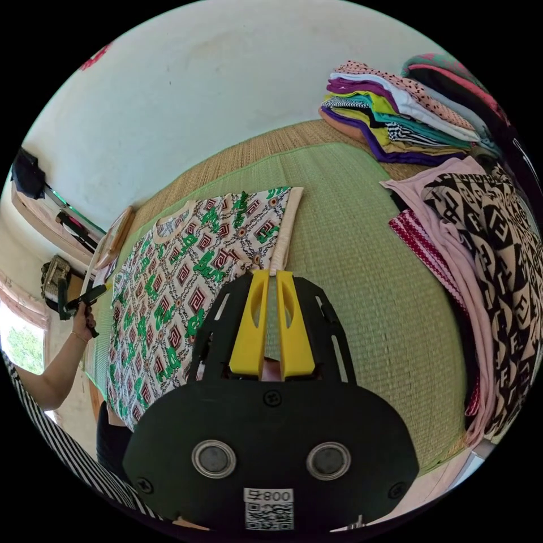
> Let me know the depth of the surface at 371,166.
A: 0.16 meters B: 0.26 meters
B: 0.26 meters
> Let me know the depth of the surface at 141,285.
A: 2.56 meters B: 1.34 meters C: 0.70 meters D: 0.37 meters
D: 0.37 meters
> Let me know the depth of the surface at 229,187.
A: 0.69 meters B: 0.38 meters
B: 0.38 meters
